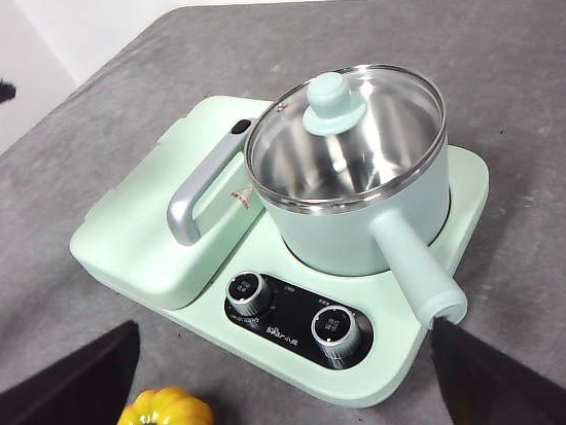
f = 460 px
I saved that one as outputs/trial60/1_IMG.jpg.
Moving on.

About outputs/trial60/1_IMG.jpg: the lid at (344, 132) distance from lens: 36.6 cm
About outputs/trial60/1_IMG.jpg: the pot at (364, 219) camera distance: 31.8 cm
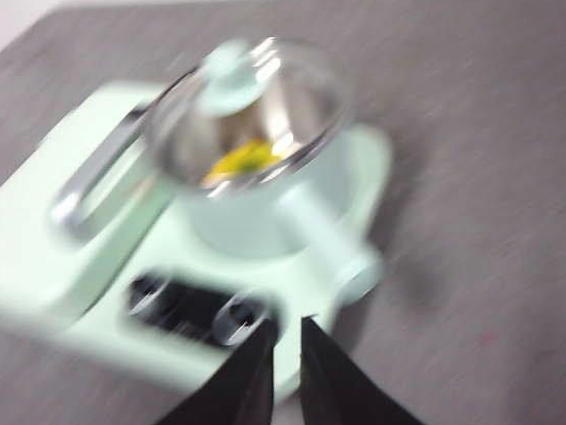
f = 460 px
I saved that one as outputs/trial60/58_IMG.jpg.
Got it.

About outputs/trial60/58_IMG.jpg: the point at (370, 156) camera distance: 41.2 cm
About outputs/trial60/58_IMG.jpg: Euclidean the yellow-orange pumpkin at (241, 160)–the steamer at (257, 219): 6.7 cm
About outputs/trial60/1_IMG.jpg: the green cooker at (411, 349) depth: 32.1 cm
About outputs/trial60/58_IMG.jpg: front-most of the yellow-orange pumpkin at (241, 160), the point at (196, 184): the point at (196, 184)
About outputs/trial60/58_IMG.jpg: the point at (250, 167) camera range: 36.0 cm
